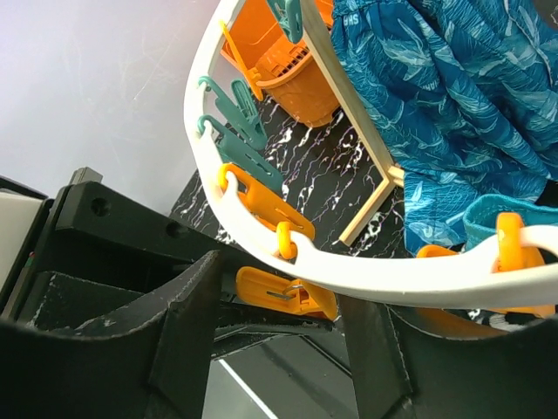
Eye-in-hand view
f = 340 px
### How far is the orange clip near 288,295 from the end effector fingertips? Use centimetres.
3.7 cm

